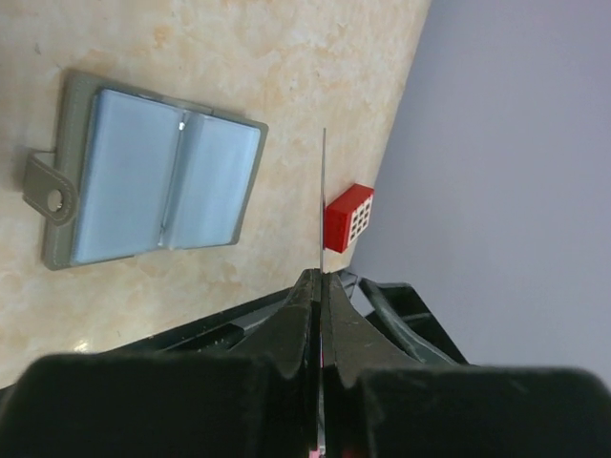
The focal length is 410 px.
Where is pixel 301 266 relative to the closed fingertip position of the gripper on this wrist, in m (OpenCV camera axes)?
(-0.010, 0.031, 0.400)

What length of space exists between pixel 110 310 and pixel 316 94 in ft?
0.931

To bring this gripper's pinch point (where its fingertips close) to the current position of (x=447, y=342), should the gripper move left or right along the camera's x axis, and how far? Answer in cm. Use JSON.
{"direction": "right", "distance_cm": 8.6}

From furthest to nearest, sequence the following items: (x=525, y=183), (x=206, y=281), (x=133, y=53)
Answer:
(x=525, y=183)
(x=206, y=281)
(x=133, y=53)

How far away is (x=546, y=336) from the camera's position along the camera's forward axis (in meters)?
0.658

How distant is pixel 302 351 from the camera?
7.7 centimetres

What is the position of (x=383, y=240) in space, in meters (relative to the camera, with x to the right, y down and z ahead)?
(0.146, 0.022, 0.770)

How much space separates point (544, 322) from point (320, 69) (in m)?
0.547

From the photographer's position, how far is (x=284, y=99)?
1.245ft

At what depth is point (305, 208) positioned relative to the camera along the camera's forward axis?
1.639 feet

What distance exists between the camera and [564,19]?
0.630 meters

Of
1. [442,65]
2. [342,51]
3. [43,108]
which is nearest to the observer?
[43,108]

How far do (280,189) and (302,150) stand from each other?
5.0 centimetres

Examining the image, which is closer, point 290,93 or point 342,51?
point 290,93

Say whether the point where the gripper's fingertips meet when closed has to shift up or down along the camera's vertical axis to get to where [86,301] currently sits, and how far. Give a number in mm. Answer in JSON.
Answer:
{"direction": "down", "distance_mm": 25}

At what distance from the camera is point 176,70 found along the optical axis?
259mm

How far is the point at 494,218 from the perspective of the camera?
2.252 ft

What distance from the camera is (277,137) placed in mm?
390

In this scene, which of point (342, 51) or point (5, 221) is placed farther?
point (342, 51)

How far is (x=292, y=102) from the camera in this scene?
392mm

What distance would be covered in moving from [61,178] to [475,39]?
708 mm

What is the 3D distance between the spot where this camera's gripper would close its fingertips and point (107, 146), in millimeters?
146

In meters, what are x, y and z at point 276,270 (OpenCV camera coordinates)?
(-0.033, 0.048, 0.483)

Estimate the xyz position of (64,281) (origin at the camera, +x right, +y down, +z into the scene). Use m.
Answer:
(-0.138, 0.030, 0.239)

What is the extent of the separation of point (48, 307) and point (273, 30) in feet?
0.837

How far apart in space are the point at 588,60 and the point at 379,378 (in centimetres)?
77.9

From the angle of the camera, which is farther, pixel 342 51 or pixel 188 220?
pixel 342 51
